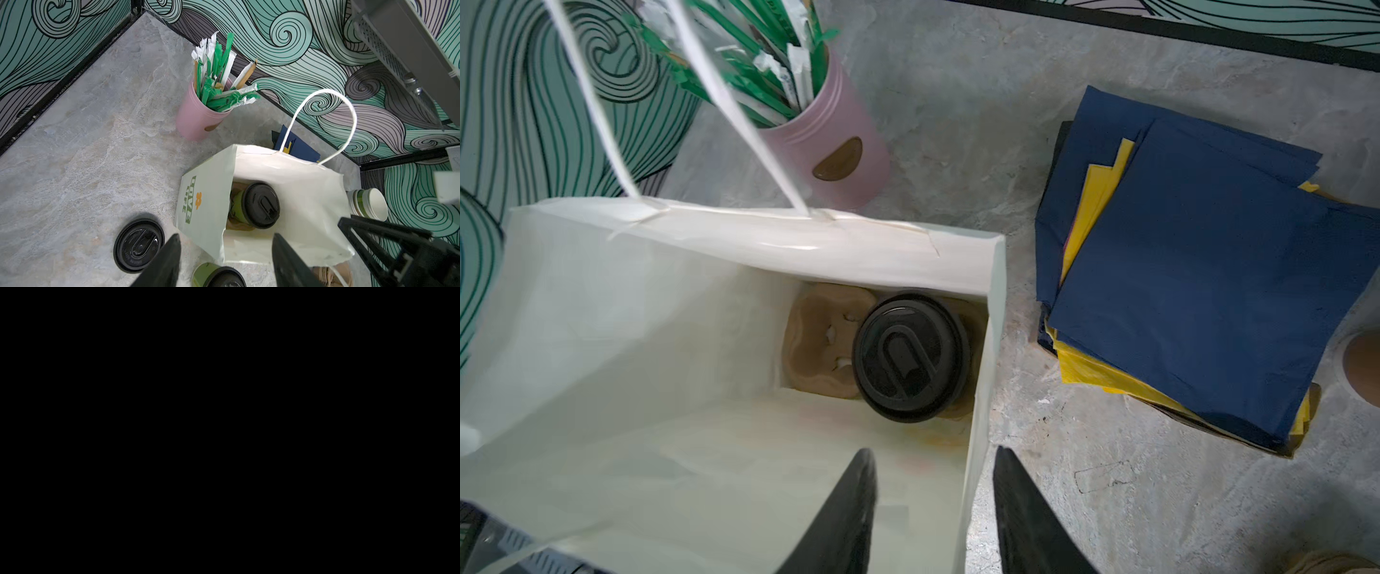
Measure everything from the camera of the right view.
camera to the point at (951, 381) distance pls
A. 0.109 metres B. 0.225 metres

B. 0.225 metres

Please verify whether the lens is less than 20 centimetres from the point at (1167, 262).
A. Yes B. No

B. No

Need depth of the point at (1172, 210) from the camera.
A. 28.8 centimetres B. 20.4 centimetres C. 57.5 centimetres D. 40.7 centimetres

A. 28.8 centimetres

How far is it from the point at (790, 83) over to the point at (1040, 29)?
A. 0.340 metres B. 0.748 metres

A. 0.340 metres

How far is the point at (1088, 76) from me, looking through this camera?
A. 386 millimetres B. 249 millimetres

A. 386 millimetres

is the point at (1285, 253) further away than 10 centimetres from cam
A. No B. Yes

B. Yes

